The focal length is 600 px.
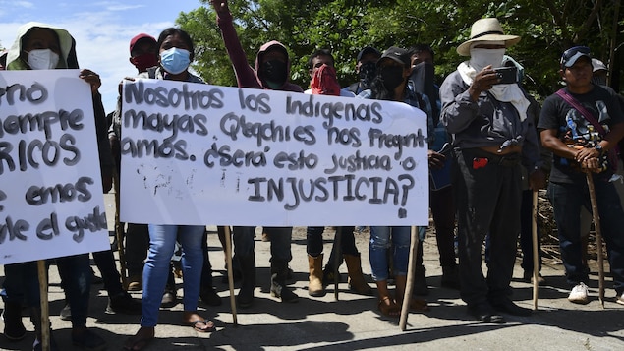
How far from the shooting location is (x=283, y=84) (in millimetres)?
4688

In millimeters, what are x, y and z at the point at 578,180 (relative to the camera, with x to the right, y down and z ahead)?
(2176, 40, 4918)

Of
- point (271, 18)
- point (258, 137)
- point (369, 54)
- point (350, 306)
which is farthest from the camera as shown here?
point (271, 18)

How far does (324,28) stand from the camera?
11.0m

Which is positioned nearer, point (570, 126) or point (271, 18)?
point (570, 126)

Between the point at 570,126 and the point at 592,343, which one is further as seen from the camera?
the point at 570,126

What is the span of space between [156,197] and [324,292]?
1993mm

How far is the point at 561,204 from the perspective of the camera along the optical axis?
4984 millimetres

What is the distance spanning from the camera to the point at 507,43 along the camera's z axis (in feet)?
14.7

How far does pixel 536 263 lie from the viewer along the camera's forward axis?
4.54m

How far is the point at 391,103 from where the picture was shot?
165 inches

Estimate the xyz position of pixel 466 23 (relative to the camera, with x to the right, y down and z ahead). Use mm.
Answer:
(1795, -1772, 7004)

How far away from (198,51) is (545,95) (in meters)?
12.7

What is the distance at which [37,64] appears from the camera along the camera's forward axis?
354 cm

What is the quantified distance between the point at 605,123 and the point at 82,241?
13.2 feet

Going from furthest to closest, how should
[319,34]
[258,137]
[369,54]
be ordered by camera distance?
[319,34] > [369,54] > [258,137]

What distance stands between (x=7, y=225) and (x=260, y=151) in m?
1.51

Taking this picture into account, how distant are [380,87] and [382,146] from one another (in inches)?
21.4

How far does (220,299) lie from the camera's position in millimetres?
4699

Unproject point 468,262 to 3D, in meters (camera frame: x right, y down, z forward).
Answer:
(1.14, 0.63, 4.41)

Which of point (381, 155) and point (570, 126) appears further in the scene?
point (570, 126)

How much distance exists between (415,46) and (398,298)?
2458 mm

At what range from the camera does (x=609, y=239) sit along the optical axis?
4.89 meters
